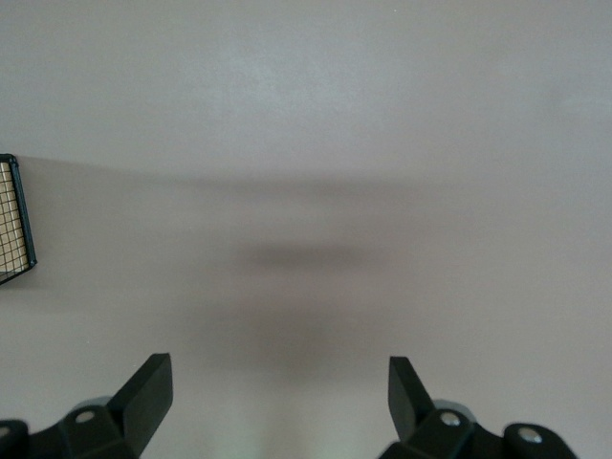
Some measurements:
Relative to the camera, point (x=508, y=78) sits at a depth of 48.3 centimeters.
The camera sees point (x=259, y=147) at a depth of 49.4 centimeters.
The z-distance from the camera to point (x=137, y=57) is 46.1 centimeters.
